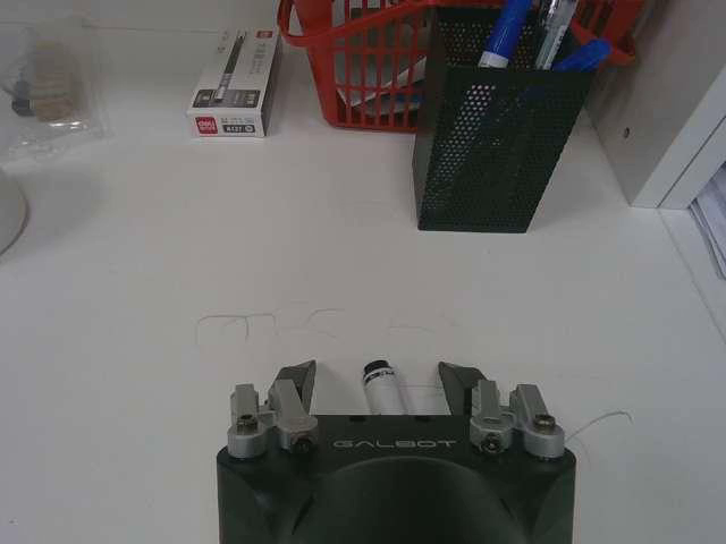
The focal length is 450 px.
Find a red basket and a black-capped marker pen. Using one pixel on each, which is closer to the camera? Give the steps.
Red basket: at (366, 69), depth ≈ 30.9 cm
Black-capped marker pen: at (382, 387), depth ≈ 21.1 cm
Comparison: 21.1 < 30.9
Closer: black-capped marker pen
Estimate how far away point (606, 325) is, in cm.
25.0
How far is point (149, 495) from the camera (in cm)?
19.5
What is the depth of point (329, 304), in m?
0.257
